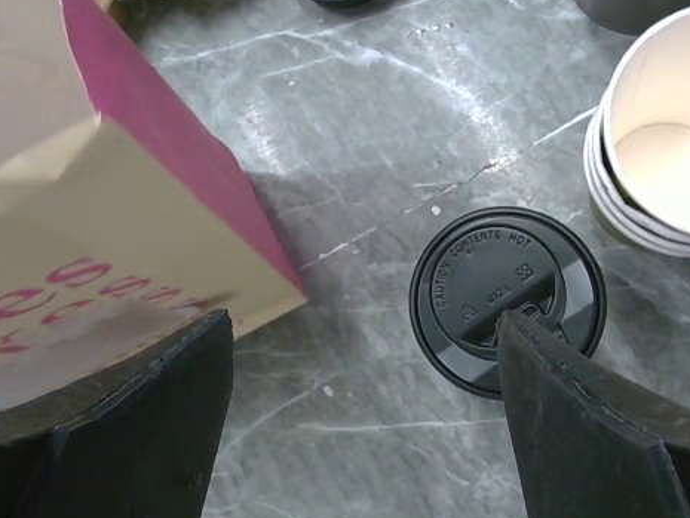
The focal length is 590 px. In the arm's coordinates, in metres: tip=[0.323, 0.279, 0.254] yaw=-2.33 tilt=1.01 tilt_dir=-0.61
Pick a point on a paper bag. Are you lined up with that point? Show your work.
Paper bag: at (79, 217)
Where the gripper would land if lowered vertically: (437, 320)
Error right in the picture ≈ -0.094 m
Error up in the picture ≈ 0.032 m
Picture right, in the arm's axes = (cos(yaw), sin(yaw)) = (cos(-2.33), sin(-2.33)) = (-0.688, -0.725)
Picture up, in the arm's axes = (-sin(yaw), cos(yaw)) = (0.725, -0.688)
Move = error right * picture right + error up * picture up = -0.094 * (-0.688, -0.725) + 0.032 * (0.725, -0.688) = (0.088, 0.046) m
Goal = tip + move = (0.323, 0.279) + (0.088, 0.046) = (0.411, 0.325) m
Distance to move = sqrt(0.088^2 + 0.046^2) = 0.099 m
Lined up (within 0.02 m)? 0.099 >= 0.02, so no
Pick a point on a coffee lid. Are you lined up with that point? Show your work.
Coffee lid: at (500, 260)
Where the gripper would land if lowered vertically: (437, 320)
Error right in the picture ≈ 0.029 m
Error up in the picture ≈ 0.026 m
Picture right, in the arm's axes = (cos(yaw), sin(yaw)) = (cos(-2.33), sin(-2.33)) = (-0.688, -0.725)
Picture up, in the arm's axes = (-sin(yaw), cos(yaw)) = (0.725, -0.688)
Move = error right * picture right + error up * picture up = 0.029 * (-0.688, -0.725) + 0.026 * (0.725, -0.688) = (-0.001, -0.039) m
Goal = tip + move = (0.323, 0.279) + (-0.001, -0.039) = (0.322, 0.240) m
Distance to move = sqrt((-0.001)^2 + (-0.039)^2) = 0.039 m
Lined up (within 0.02 m)? 0.039 >= 0.02, so no
